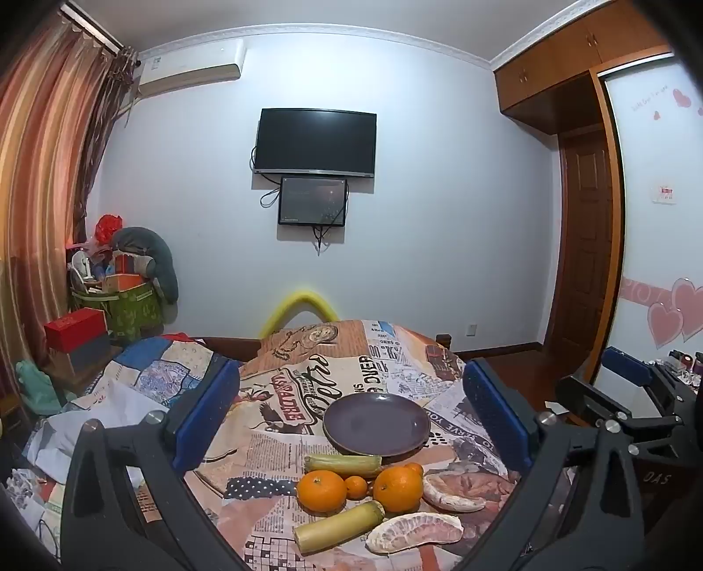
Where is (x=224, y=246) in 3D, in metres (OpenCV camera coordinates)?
(-0.796, -0.233, 1.539)

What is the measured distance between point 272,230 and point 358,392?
1.24m

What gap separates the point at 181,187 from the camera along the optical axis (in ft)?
4.66

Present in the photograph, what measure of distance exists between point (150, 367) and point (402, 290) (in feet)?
4.93

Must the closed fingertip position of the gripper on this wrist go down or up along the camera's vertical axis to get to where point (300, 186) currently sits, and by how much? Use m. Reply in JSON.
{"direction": "up", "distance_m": 0.595}

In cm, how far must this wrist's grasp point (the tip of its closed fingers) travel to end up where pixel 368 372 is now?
57.9

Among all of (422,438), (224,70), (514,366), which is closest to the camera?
(422,438)

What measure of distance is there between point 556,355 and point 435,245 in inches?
59.79

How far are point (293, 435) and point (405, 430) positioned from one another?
0.20 metres

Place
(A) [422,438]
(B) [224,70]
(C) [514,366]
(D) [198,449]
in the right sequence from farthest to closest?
(C) [514,366] > (B) [224,70] > (A) [422,438] > (D) [198,449]

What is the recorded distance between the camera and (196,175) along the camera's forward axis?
4.673 feet

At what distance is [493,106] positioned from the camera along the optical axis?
1.60 m

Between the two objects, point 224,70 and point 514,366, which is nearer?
point 224,70

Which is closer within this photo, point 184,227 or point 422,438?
point 422,438

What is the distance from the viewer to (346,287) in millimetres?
1710

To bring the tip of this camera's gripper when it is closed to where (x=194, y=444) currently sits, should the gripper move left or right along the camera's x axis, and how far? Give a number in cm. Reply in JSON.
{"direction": "left", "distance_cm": 5.0}

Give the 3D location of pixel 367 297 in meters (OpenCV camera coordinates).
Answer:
(0.095, 0.087, 1.743)

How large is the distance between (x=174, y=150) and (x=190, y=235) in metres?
0.62

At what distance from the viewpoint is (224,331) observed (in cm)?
163.2

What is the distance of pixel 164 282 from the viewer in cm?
139.0

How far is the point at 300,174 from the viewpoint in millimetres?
1488

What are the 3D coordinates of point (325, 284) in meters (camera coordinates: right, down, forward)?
(-0.171, 0.005, 1.686)

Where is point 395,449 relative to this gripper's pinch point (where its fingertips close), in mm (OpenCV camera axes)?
(69, 233, 243)

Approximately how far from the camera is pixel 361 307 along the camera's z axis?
175.1cm

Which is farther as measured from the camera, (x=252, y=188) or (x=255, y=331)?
(x=255, y=331)

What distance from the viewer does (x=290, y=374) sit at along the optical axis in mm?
662

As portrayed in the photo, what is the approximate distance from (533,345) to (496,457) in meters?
2.28
